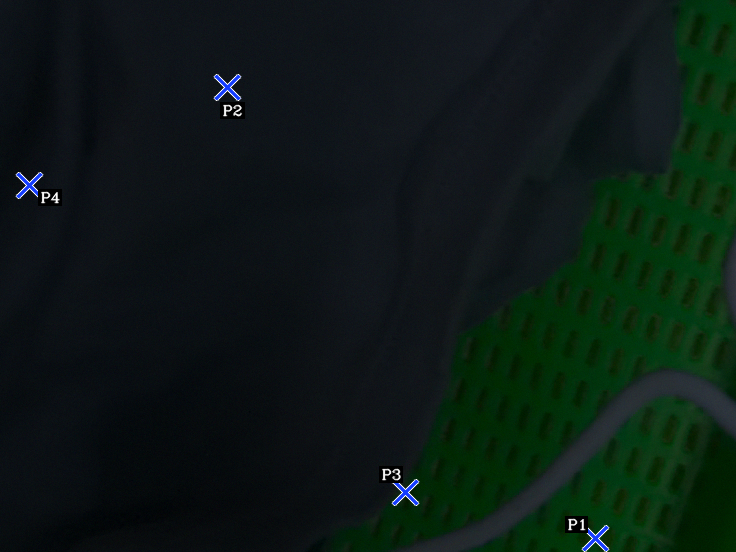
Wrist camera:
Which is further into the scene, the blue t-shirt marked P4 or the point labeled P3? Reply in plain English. When the blue t-shirt marked P4 and the point labeled P3 are compared by camera distance, the farther is the point labeled P3.
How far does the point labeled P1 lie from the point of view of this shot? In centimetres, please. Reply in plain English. The point labeled P1 sits 19.5 cm from the camera.
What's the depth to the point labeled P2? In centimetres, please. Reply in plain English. The distance between the lens and the point labeled P2 is 14.9 cm.
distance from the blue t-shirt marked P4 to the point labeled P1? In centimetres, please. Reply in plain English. Between the blue t-shirt marked P4 and the point labeled P1, the distance is 14.9 cm.
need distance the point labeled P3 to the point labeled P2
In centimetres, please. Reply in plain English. The segment joining the point labeled P3 and the point labeled P2 has a length of 11.8 cm.
